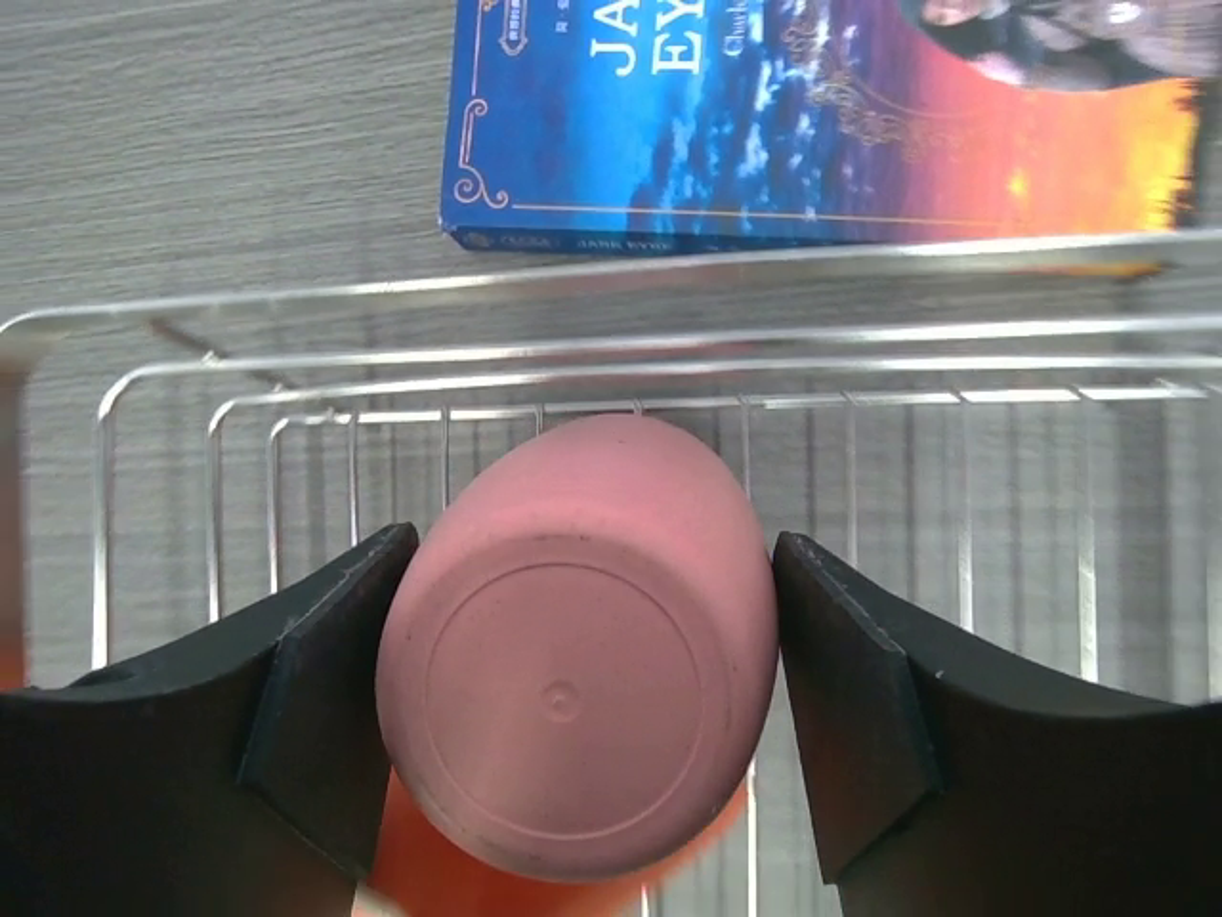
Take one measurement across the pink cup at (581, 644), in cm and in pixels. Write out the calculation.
Real size ~ 5.4 cm
Edges: (400, 588), (768, 703)
Size in the image = sqrt((768 - 400)**2 + (703 - 588)**2) = 386 px
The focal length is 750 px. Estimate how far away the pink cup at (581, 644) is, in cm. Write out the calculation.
Distance = focal length * real size / size in the image = 750 * 5.4 / 386 = 10.5 cm
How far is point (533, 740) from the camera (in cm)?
10.1
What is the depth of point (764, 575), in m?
0.125
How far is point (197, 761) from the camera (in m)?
0.066
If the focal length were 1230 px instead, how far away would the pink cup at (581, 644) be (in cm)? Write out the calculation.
Distance = focal length * real size / size in the image = 1230 * 5.4 / 386 = 17.2 cm
